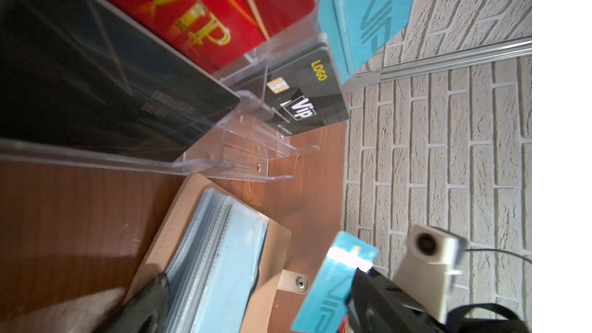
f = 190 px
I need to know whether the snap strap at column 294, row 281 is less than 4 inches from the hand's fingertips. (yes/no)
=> no
